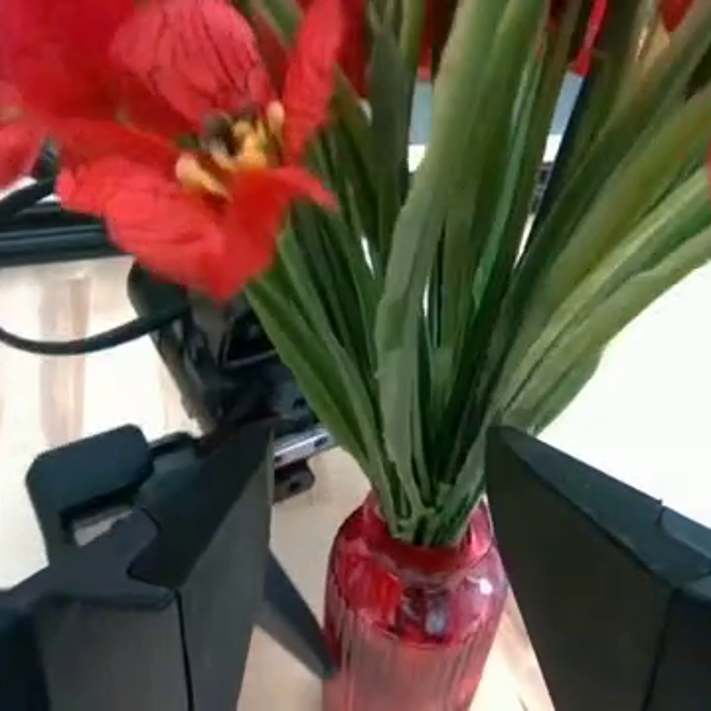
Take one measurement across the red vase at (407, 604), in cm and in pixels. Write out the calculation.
Physical span ≈ 4.8 cm
Opposite edges: (324, 604), (502, 604)
Apparent span = 502 - 324 = 178 px
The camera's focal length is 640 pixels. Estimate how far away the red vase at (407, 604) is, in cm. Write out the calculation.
Distance = focal length × physical span / apparent span = 640 × 4.8 / 178 = 17.3 cm
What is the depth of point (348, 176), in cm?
10.8
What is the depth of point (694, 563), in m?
0.061
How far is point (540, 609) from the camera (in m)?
0.086
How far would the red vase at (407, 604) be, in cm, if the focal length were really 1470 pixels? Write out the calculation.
Distance = focal length × physical span / apparent span = 1470 × 4.8 / 178 = 39.6 cm
